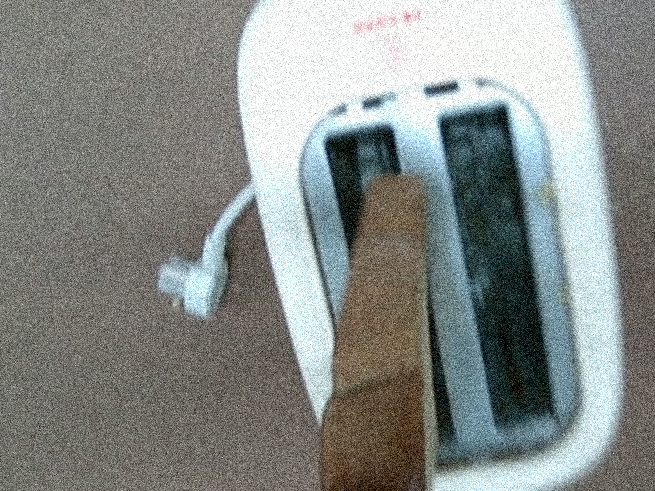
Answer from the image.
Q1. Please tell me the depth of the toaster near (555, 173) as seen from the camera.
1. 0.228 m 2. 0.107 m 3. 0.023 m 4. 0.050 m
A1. 1

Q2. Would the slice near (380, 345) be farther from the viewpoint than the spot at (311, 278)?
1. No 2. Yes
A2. 1

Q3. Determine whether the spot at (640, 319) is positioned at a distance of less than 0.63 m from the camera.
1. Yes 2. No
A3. 1

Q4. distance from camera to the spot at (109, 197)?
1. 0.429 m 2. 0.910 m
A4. 1

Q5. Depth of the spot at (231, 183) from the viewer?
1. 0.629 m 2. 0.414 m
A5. 2

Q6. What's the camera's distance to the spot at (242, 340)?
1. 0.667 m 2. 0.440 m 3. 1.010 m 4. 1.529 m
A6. 2

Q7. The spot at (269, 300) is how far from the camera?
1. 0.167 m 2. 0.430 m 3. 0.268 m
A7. 2

